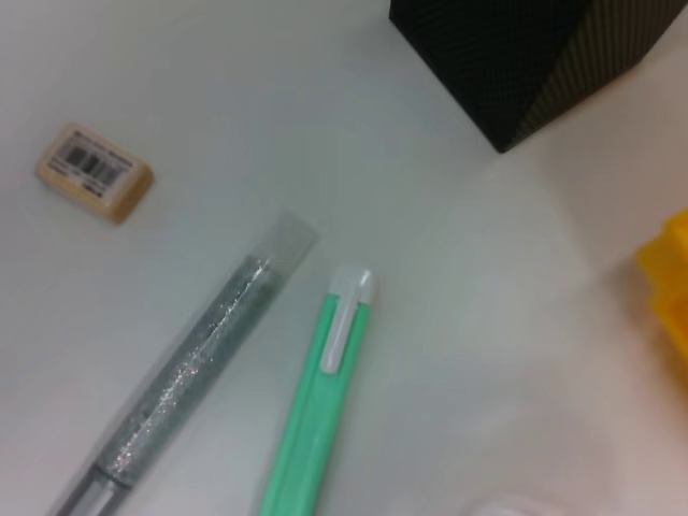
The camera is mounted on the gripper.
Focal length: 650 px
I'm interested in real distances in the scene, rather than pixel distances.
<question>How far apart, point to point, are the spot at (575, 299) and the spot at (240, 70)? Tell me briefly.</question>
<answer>My estimate is 147 millimetres.</answer>
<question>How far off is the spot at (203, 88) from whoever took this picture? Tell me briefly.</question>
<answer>That's 242 millimetres.</answer>
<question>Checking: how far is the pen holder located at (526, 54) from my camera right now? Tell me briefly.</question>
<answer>Estimated at 190 millimetres.</answer>
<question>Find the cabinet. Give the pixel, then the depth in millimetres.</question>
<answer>I don't see a cabinet.</answer>
